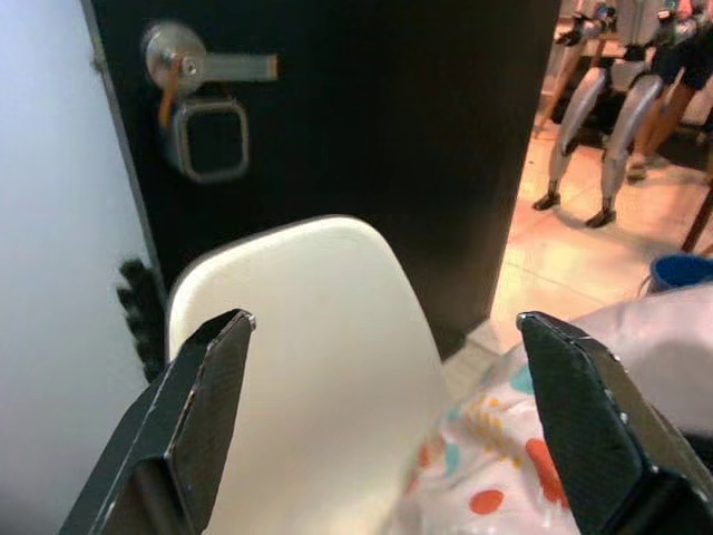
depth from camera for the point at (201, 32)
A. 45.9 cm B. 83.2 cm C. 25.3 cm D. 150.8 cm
A
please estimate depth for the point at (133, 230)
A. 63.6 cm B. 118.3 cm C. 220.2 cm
A
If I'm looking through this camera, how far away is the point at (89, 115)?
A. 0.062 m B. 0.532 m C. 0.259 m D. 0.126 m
B
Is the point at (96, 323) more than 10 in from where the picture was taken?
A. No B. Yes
B
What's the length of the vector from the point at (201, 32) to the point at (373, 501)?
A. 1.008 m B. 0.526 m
B
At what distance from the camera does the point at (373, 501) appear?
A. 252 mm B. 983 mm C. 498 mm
C
